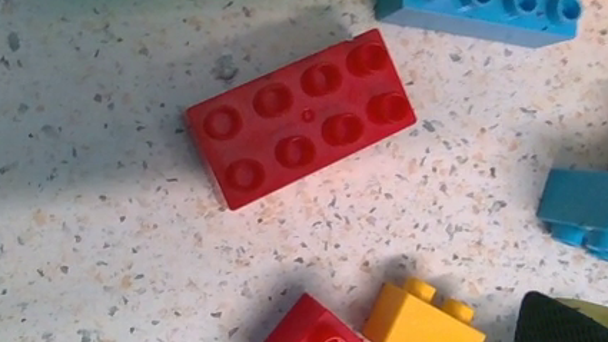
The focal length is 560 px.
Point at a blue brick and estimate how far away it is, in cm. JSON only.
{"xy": [520, 6], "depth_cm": 17.6}
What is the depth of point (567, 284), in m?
0.20
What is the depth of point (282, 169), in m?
0.16
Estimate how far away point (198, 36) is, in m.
0.17
